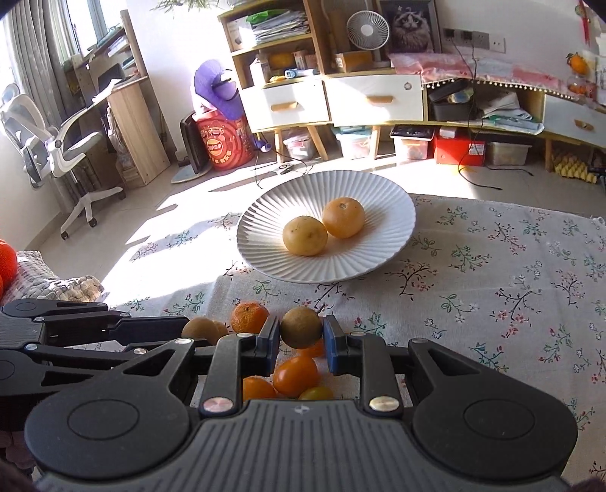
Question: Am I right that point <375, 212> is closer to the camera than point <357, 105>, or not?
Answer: Yes

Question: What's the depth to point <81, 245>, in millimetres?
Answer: 1271

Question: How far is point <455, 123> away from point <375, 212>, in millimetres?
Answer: 896

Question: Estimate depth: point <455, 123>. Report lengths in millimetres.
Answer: 894

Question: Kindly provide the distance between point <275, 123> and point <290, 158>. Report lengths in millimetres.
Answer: 216

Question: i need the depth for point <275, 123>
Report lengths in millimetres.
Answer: 1138

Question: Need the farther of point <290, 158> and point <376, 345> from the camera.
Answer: point <290, 158>

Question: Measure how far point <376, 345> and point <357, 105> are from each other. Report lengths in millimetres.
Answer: 1114

